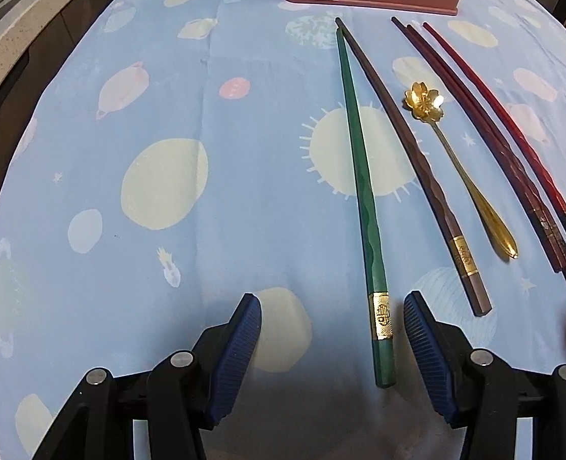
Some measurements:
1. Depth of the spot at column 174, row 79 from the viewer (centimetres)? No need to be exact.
19
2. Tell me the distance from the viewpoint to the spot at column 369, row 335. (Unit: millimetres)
120
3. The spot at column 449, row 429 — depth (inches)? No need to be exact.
4
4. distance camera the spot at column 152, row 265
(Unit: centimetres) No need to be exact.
14
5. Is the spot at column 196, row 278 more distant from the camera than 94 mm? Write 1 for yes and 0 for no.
1
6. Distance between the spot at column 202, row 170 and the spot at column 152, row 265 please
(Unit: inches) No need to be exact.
2
